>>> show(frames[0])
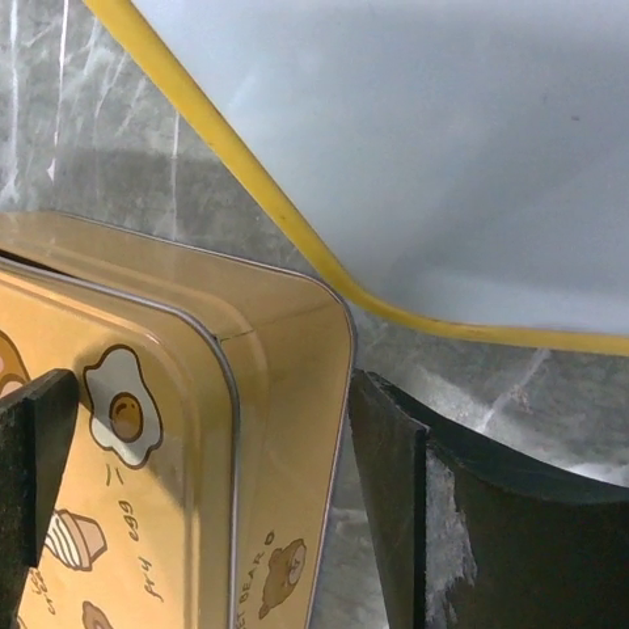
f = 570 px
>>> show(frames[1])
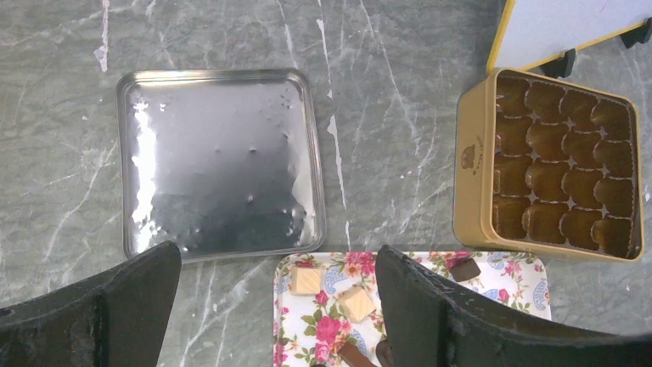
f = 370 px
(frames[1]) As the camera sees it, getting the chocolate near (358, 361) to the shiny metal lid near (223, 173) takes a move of 12.8 cm to the left, 17.7 cm up and 1.3 cm forward.
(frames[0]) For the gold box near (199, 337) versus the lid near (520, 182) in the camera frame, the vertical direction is down.
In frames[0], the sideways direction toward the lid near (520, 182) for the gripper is right.
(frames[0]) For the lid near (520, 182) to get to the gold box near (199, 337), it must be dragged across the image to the left.
